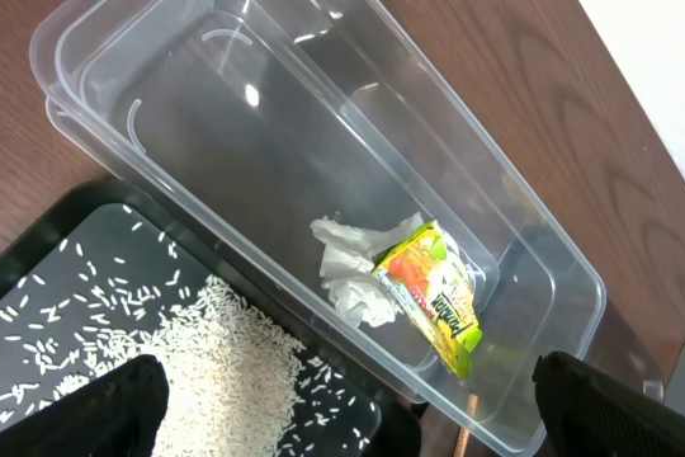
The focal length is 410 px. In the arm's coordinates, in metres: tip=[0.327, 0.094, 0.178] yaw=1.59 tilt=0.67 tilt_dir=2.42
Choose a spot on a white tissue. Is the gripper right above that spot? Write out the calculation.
White tissue: at (363, 302)
Going straight down, the gripper lands at: (208, 286)
Gap right in the picture ≈ 0.089 m
Gap up in the picture ≈ -0.010 m
Picture right, in the arm's axes = (cos(yaw), sin(yaw)) = (cos(1.59), sin(1.59)) = (-0.019, 1.000)
Picture up, in the arm's axes = (-sin(yaw), cos(yaw)) = (-1.000, -0.019)
Move = gap right × picture right + gap up × picture up = 0.089 × (-0.019, 1.000) + (-0.010) × (-1.000, -0.019) = (0.008, 0.089) m
Goal = tip + move = (0.327, 0.094) + (0.008, 0.089) = (0.335, 0.183) m
Length of the move = √(0.008² + 0.089²) = 0.089 m
Lined up (within 0.02 m)? 0.089 ≥ 0.02, so no
